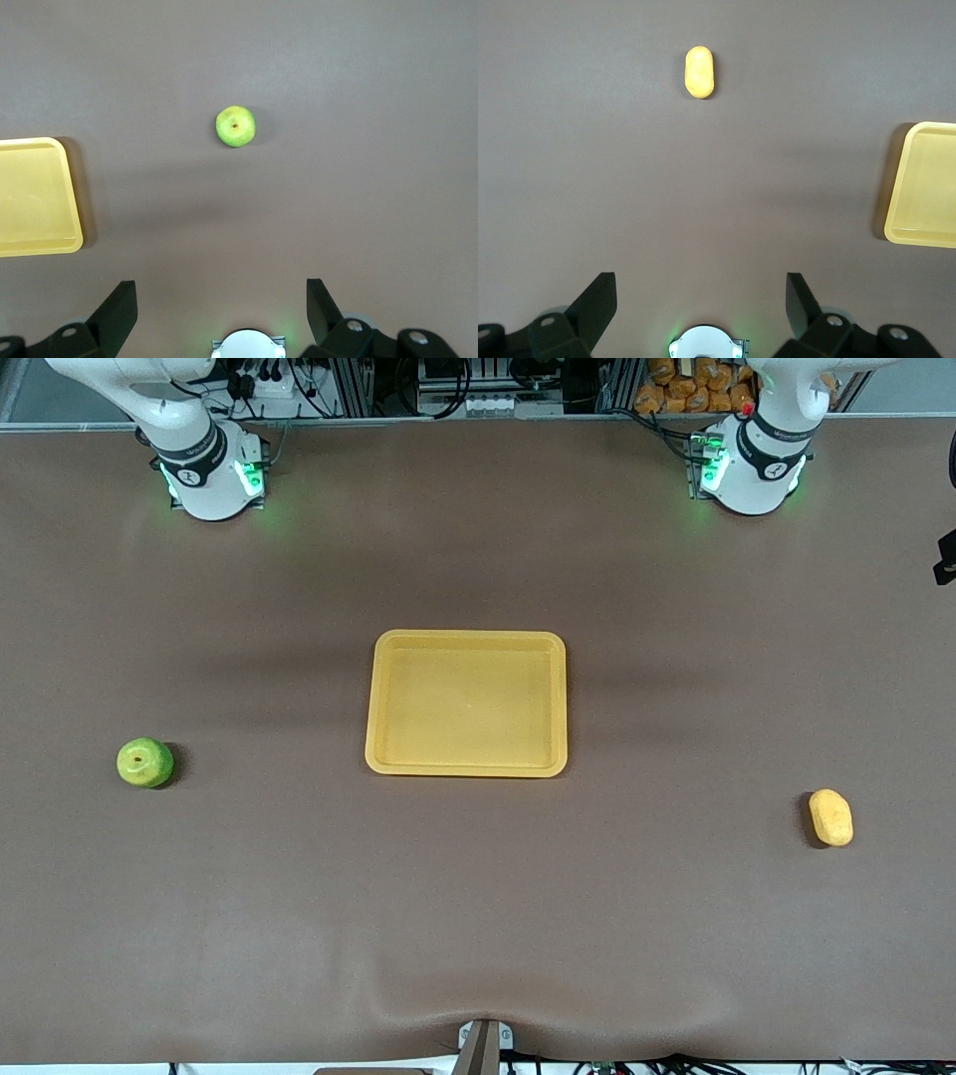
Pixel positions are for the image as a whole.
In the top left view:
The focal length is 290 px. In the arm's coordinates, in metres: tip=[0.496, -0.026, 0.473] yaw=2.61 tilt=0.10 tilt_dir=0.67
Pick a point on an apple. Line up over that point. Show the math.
Apple: pixel (235, 126)
Spot straight below the gripper: (242, 161)
Offset right in the image ≈ -0.009 m
Offset up in the image ≈ 0.077 m
Image right, in the arm's axes = (cos(yaw), sin(yaw)) = (cos(2.61), sin(2.61)) = (-0.862, 0.507)
Image up, in the arm's axes = (-sin(yaw), cos(yaw)) = (-0.507, -0.862)
Move = offset right × image right + offset up × image up = -0.009 × (-0.862, 0.507) + 0.077 × (-0.507, -0.862) = (-0.031, -0.071) m
Goal = tip + move = (0.496, -0.026) + (-0.031, -0.071) = (0.465, -0.097) m
Distance to move = √((-0.031)² + (-0.071)²) = 0.077 m
Already lined up (within 0.02 m)? 0.077 ≥ 0.02, so no
